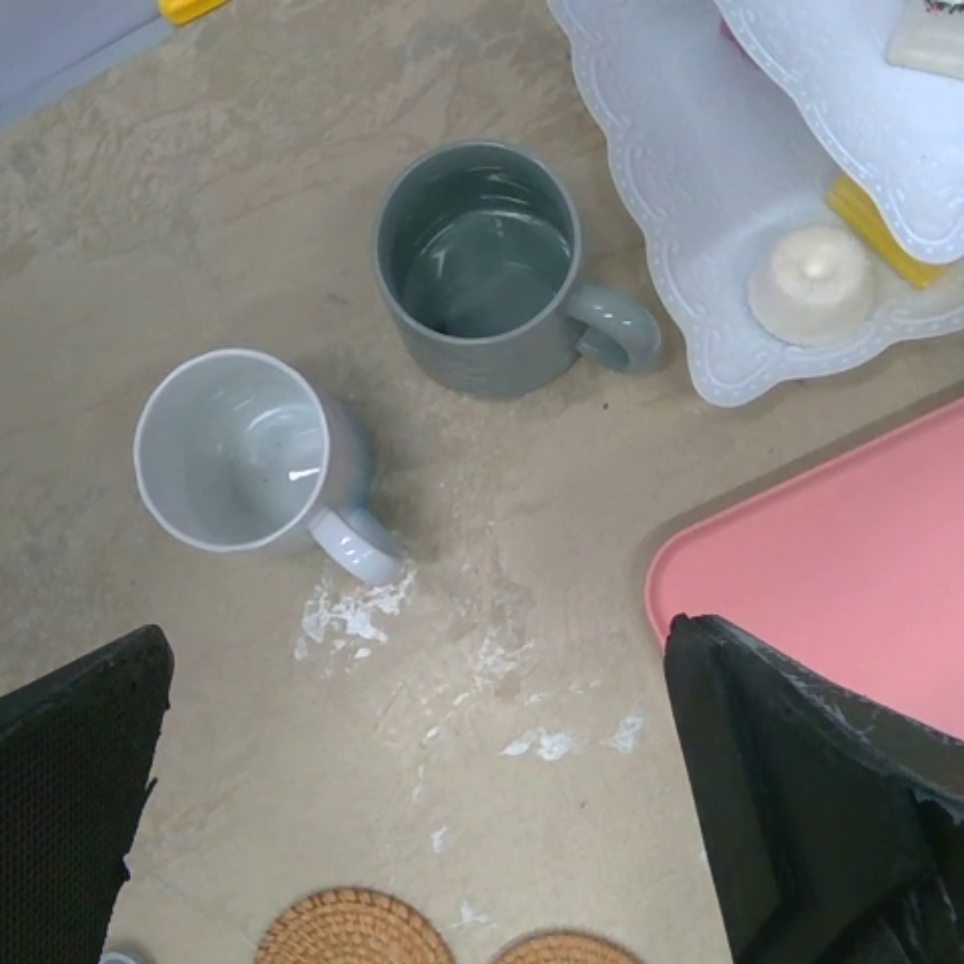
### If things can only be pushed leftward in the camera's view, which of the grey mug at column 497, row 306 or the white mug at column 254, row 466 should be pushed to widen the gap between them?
the white mug

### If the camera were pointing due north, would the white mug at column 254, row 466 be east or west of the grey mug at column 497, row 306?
west

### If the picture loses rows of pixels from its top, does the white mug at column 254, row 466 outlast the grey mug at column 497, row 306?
yes

